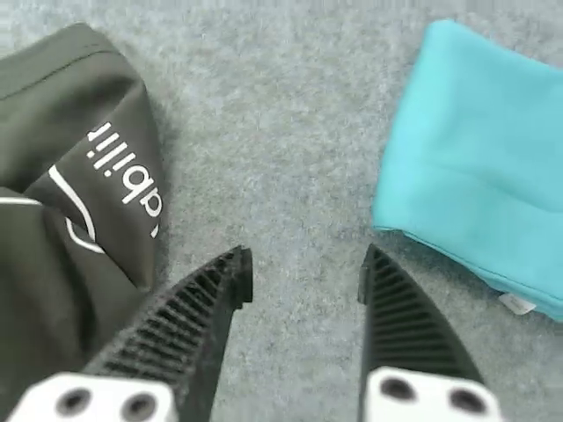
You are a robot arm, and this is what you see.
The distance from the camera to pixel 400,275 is 11.5 cm.
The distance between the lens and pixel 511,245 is 21.4 cm.
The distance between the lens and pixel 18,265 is 19.1 cm.
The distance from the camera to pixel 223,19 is 24.0 cm.
